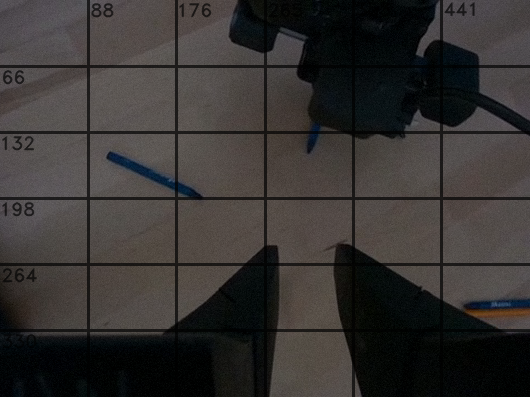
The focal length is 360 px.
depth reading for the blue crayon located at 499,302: 36.0 cm.
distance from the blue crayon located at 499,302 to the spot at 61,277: 42.0 cm.
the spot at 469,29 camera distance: 37.7 cm.
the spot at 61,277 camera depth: 30.1 cm.
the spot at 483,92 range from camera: 37.6 cm.
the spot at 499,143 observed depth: 37.5 cm.
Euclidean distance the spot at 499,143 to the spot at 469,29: 12.7 cm.
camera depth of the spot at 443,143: 36.4 cm.
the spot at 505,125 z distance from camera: 37.7 cm.
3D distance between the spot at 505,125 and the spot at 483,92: 4.5 cm.
